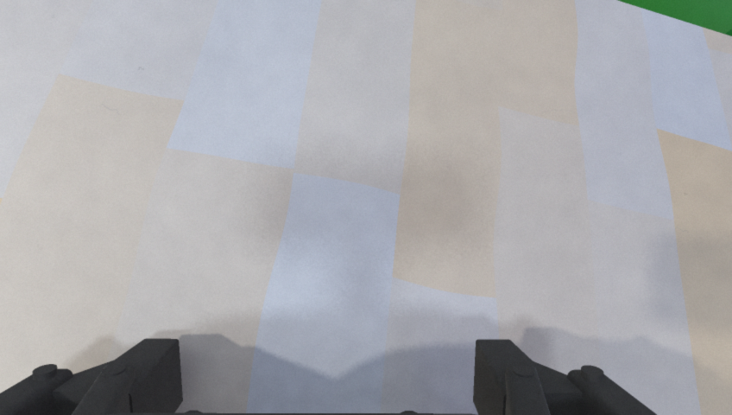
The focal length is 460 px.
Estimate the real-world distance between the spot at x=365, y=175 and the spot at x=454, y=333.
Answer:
around 6.2 centimetres
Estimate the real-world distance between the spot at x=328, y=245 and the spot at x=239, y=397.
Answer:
around 5.3 centimetres
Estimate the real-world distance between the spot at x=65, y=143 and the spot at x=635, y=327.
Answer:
around 20.7 centimetres
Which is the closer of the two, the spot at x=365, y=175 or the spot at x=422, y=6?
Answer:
the spot at x=365, y=175
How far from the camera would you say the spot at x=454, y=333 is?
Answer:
around 15.5 centimetres
